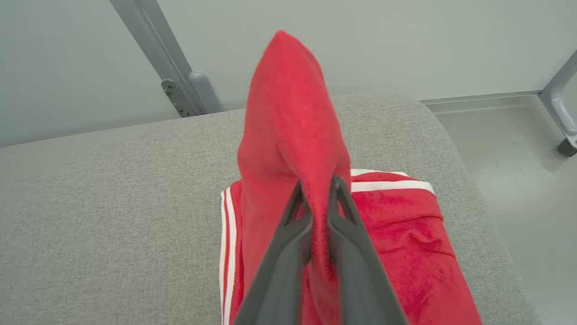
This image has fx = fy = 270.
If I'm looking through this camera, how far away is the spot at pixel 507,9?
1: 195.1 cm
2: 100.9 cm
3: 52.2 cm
3
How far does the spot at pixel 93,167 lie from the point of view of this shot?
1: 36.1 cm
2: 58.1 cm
1
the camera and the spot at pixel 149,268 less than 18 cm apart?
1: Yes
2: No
2
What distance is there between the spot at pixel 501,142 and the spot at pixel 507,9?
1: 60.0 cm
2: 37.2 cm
2
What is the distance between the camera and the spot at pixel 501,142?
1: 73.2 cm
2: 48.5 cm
1
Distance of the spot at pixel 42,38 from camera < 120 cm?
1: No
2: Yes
2
